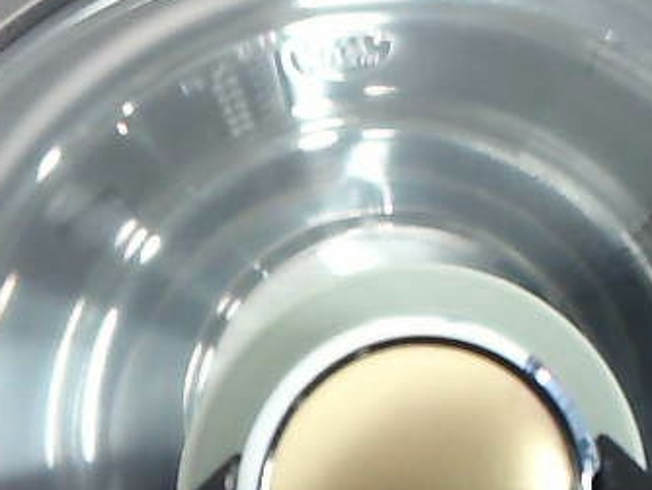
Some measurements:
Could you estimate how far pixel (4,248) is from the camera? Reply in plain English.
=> 7.1 inches or so.
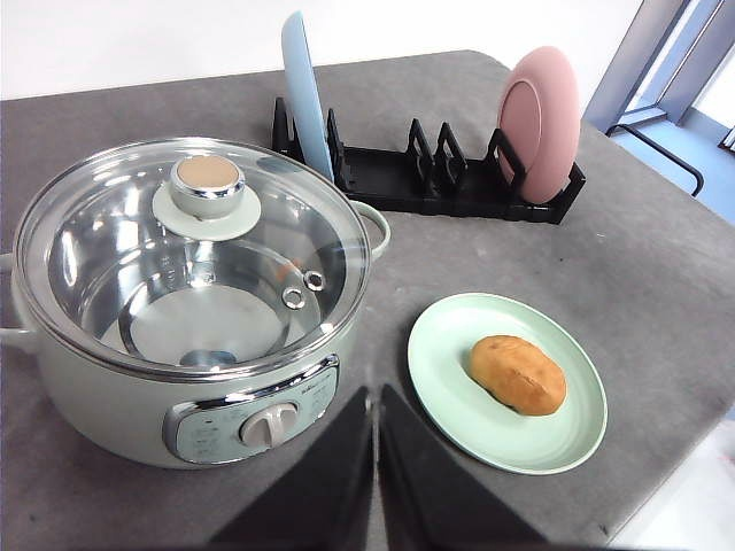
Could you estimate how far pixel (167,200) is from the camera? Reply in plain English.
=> 13.9 inches or so.
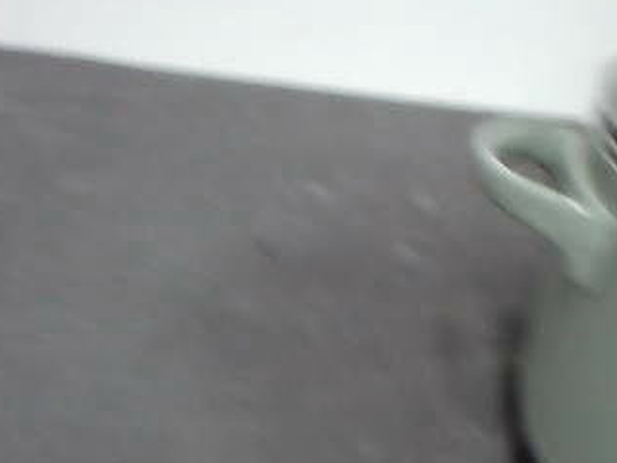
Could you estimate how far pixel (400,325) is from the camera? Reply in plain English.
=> 16.6 inches or so.
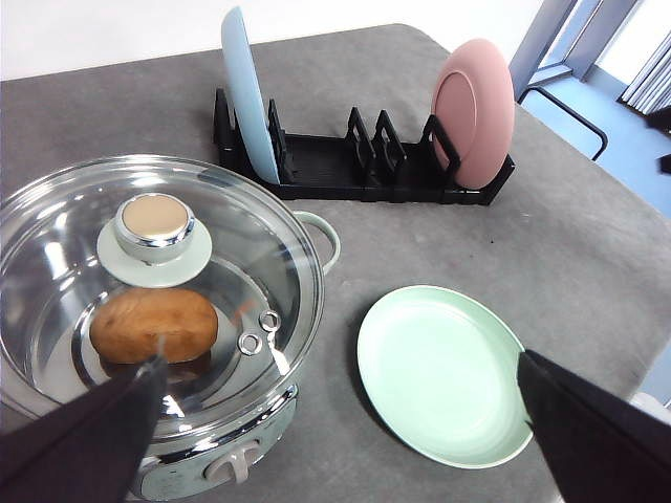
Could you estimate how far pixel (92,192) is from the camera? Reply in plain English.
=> 15.2 inches or so.
